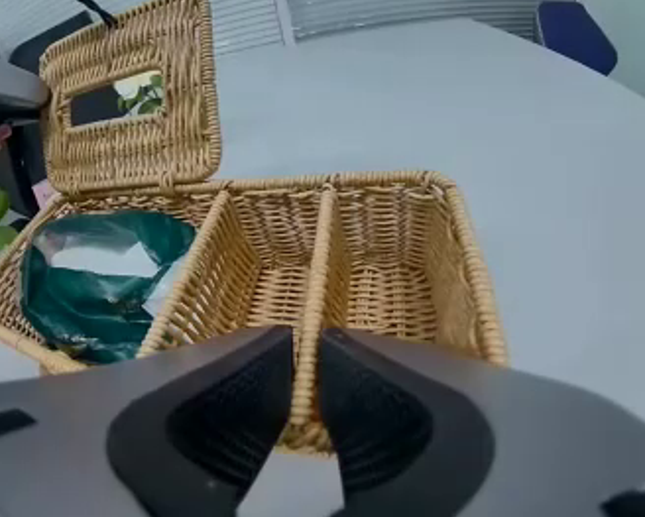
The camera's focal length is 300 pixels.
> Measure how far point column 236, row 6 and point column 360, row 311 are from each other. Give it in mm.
The distance is about 912 millimetres.
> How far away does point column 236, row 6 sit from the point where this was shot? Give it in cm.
About 63.5 centimetres.
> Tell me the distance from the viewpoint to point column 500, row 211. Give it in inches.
Close to 9.2 inches.
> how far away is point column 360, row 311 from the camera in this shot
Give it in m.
Close to 0.193 metres.
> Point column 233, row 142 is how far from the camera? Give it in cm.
37.9 centimetres or so.
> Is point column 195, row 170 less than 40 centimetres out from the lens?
Yes
